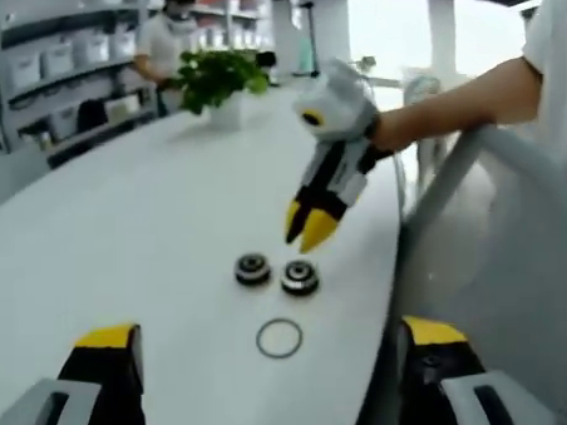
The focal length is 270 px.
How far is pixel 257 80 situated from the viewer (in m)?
0.832

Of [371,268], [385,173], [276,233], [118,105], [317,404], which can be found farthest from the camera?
[118,105]

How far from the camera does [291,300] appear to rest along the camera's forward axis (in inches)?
10.91

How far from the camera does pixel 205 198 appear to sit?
477 mm

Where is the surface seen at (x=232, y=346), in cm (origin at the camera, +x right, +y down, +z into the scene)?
(-4.7, 13.0, 23.1)

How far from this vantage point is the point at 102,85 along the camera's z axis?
82.52 inches

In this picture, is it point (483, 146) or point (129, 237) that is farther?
point (129, 237)

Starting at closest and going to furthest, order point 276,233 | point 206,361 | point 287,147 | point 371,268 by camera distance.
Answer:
point 206,361 → point 371,268 → point 276,233 → point 287,147

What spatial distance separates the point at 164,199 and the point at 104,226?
0.132 meters

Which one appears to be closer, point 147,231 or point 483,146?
point 483,146

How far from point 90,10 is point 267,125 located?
2033mm

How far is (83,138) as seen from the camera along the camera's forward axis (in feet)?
5.415

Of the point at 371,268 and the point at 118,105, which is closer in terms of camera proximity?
the point at 371,268

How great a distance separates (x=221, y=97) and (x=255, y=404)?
0.848 metres

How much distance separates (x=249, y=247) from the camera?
0.356 metres

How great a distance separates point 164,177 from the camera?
580 mm

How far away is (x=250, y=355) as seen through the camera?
22.2 cm

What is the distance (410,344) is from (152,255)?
35.4 centimetres

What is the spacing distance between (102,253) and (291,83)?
2.026 metres

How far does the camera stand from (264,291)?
289 mm

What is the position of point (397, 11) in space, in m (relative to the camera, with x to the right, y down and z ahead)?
(2.194, -3.643, 3.561)

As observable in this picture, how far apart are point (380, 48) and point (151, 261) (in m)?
5.287

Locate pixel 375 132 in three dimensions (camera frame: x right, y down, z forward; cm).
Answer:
(10.5, -8.9, 27.8)
